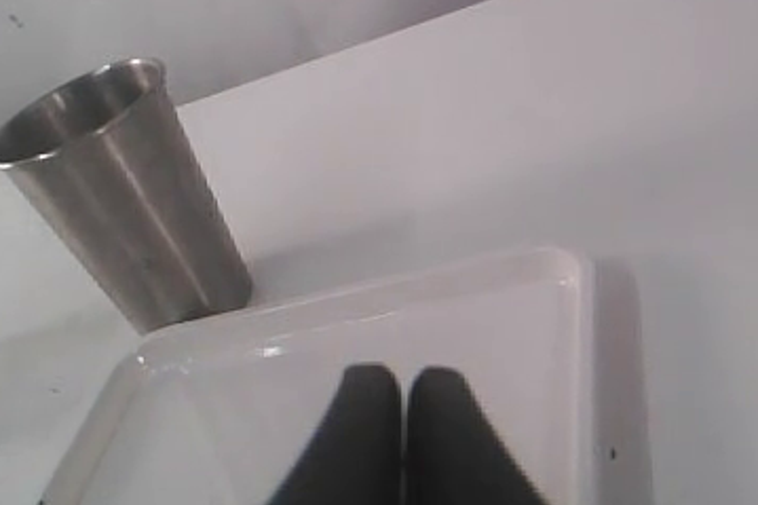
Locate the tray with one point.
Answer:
(558, 290)
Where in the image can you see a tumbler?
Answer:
(127, 189)
